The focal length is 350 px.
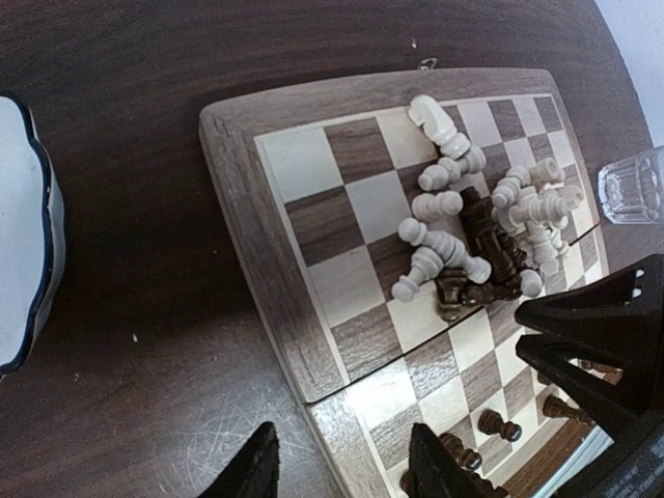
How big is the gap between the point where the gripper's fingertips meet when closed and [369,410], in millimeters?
73

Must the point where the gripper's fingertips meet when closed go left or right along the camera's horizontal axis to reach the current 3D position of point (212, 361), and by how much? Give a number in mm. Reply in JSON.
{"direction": "left", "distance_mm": 65}

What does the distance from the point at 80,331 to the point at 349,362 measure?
13.2 cm

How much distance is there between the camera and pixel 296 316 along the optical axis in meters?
0.150

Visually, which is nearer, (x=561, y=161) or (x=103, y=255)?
(x=103, y=255)

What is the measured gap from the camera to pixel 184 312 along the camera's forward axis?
0.507 feet

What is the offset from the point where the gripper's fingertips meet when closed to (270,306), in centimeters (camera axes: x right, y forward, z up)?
(-3.1, 5.2, 3.3)

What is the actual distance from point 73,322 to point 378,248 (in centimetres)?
15.4

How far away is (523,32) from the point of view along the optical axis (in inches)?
10.69

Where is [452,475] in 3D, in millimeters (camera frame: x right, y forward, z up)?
(24, 64, -47)

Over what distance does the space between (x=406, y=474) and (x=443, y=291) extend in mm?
106

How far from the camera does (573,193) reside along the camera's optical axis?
0.183 m

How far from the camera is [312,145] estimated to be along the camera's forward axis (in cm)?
15.6

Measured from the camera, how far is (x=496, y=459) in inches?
7.82

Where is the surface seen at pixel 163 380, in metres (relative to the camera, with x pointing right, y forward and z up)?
(-0.087, 0.148, -0.059)

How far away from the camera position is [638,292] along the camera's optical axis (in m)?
0.122

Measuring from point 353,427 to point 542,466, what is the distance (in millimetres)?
242

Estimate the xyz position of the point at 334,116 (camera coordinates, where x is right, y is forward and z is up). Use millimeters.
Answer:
(-3, 161, 70)

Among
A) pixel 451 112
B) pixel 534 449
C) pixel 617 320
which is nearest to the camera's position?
pixel 617 320

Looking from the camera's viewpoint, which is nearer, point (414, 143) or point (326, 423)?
point (326, 423)

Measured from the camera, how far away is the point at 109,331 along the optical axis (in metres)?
0.139

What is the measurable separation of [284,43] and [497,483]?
1.068ft

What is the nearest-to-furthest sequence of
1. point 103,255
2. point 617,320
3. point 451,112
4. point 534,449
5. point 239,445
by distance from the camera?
point 617,320 < point 103,255 < point 239,445 < point 451,112 < point 534,449

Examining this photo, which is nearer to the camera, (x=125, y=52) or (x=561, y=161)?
(x=125, y=52)

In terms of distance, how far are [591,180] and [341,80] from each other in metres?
0.297

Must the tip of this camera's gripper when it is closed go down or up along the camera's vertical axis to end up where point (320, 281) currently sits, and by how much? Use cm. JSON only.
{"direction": "up", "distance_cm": 4.3}

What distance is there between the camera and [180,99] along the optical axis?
155 millimetres
